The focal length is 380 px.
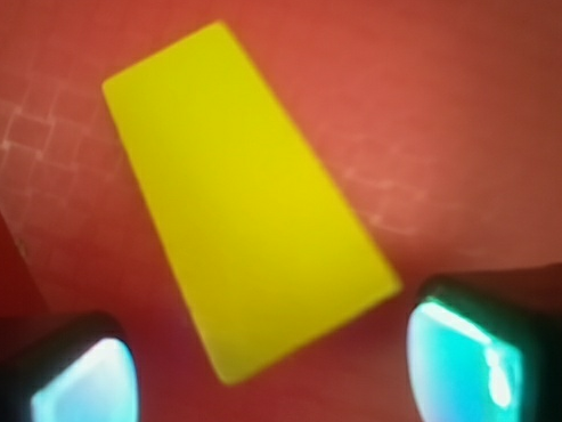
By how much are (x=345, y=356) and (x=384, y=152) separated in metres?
0.055

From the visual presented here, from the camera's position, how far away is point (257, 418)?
0.317 ft

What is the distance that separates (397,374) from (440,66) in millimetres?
84

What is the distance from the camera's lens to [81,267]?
96 mm

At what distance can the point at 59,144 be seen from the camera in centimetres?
9.6

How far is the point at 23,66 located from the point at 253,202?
7.4cm

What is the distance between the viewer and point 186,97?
0.090 m

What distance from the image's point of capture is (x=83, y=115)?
0.315 ft

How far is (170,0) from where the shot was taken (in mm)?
98

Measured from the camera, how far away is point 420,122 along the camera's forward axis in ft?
0.331

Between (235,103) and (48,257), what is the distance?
6.3 centimetres

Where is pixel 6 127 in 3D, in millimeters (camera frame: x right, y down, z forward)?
(-74, -22, 95)

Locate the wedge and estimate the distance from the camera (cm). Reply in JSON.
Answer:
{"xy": [245, 200], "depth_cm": 8.8}

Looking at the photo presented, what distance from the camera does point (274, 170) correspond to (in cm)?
8.9

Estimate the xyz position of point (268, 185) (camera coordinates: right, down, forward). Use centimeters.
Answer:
(-0.3, -0.6, 8.9)
